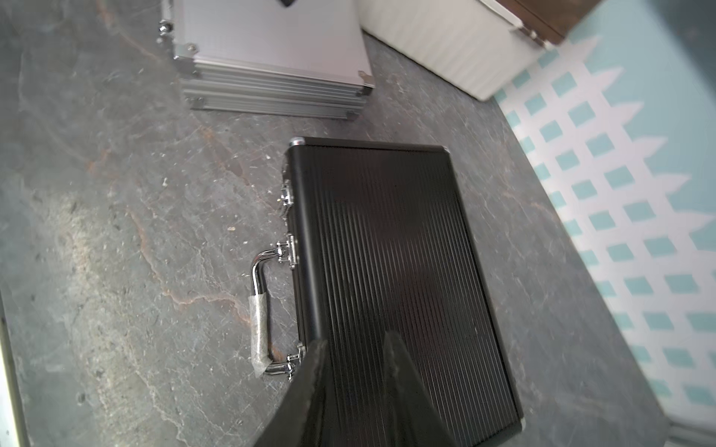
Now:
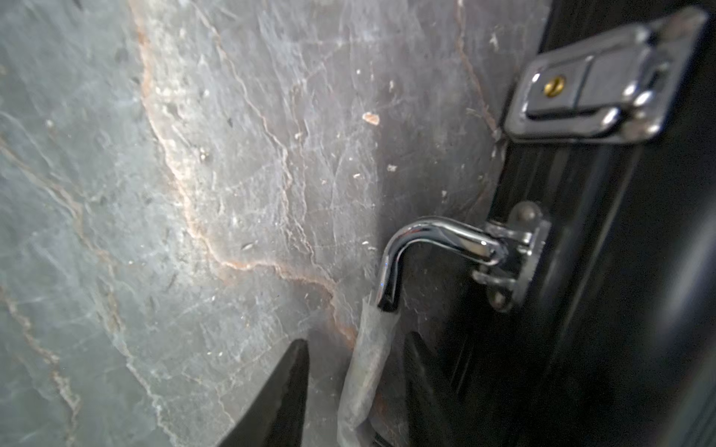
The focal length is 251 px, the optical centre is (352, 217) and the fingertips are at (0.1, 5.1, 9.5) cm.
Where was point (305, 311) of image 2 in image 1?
[223, 314]
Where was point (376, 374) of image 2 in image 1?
[261, 325]
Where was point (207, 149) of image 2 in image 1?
[167, 259]
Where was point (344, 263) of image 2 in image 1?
[236, 286]
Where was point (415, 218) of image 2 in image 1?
[262, 257]
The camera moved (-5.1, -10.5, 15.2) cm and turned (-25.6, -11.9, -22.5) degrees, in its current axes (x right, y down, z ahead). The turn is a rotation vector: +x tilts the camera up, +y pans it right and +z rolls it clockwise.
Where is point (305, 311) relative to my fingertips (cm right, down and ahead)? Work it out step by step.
Same point in image 1: (223, 314)
Lens distortion: small
Corrected for the turn = (223, 314) rotated by (25.6, 11.9, 22.5) degrees = (282, 156)
Parallax in y = 156 − 311 = -155 px
Pixels from centre = 156 − 217 = -61 px
Depth = (focal length × move down − pixels from centre × move ahead) ÷ parallax = (251 × (-10.5) − (-61) × 15.2) ÷ (-155) = (-2635.5 − (-927.2)) ÷ (-155) = -1708.3 ÷ (-155) = 11.0 cm
Right of the camera ≈ -2.1 cm
Down from the camera ≈ 3.9 cm
From the fingertips = (right, down, depth) − fingertips = (-2.1, 3.9, 11.0) − (0.1, 5.1, 9.5) = (-2.2, -1.2, 1.5) cm
Between the fingers? no
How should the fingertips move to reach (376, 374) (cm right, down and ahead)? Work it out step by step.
Same point in image 1: (261, 325)
Lens distortion: small
Corrected for the turn = (261, 325) rotated by (25.6, 11.9, 22.5) degrees = (310, 179)
Parallax in y = 179 − 374 = -195 px
Pixels from centre = 179 − 217 = -38 px
Depth = (focal length × move down − pixels from centre × move ahead) ÷ parallax = (251 × (-10.5) − (-38) × 15.2) ÷ (-195) = (-2635.5 − (-577.6)) ÷ (-195) = -2057.9 ÷ (-195) = 10.6 cm
Right of the camera ≈ 1.0 cm
Down from the camera ≈ 6.2 cm
From the fingertips = (right, down, depth) − fingertips = (1.0, 6.2, 10.6) − (0.1, 5.1, 9.5) = (0.9, 1.1, 1.1) cm
Between the fingers? maybe
